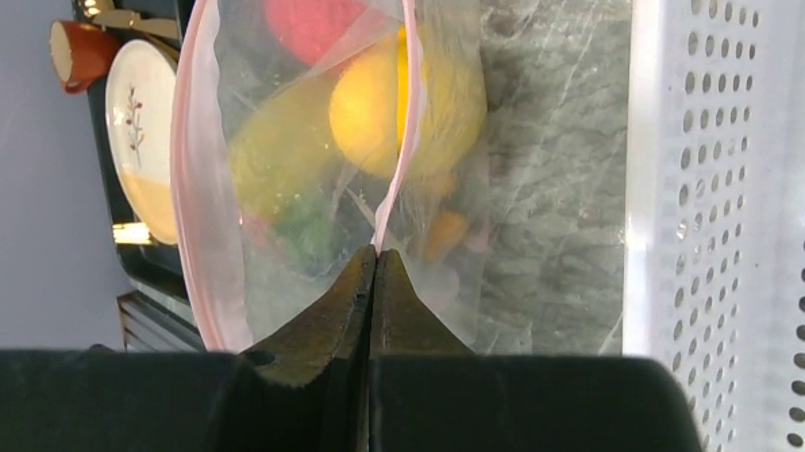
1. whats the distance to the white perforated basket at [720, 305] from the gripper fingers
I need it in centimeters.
14
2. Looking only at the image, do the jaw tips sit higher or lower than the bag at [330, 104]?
lower
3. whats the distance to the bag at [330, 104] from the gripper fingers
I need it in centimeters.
12
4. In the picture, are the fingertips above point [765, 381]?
yes
